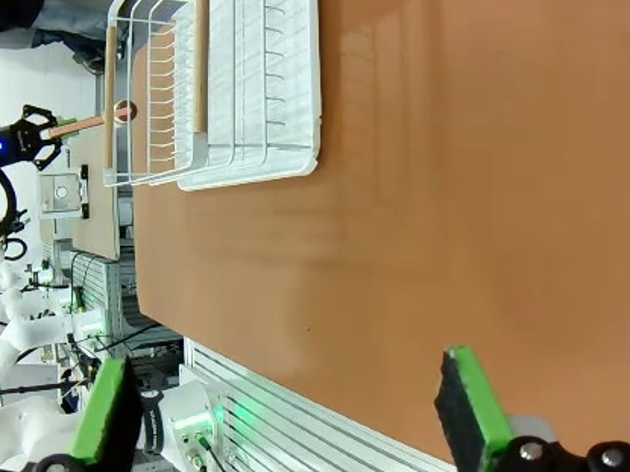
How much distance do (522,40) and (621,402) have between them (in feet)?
0.876

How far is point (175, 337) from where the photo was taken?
6.516 feet

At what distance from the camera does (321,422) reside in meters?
0.789

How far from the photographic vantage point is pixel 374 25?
20.81 inches

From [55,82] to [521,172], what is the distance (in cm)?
360.9

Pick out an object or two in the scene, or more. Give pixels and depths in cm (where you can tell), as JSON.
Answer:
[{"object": "dish rack", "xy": [214, 56]}, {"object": "table", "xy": [526, 131], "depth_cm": 37.9}]

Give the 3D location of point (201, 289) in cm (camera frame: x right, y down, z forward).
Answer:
(-20.4, 9.6, 96.9)

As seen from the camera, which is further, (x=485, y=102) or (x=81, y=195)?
(x=81, y=195)

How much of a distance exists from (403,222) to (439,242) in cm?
5.0

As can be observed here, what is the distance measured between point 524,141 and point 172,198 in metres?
0.857

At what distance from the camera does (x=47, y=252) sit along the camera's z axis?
111.91 inches

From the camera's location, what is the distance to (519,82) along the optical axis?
1.251 ft

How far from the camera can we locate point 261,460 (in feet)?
3.089

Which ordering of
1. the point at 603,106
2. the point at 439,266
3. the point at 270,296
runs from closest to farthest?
the point at 603,106, the point at 439,266, the point at 270,296

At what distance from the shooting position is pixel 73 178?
7.719 ft

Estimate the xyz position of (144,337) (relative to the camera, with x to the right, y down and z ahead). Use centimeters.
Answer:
(-61.9, 37.2, 191.9)

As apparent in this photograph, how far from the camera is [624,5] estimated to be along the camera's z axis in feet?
0.980

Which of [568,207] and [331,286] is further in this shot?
[331,286]
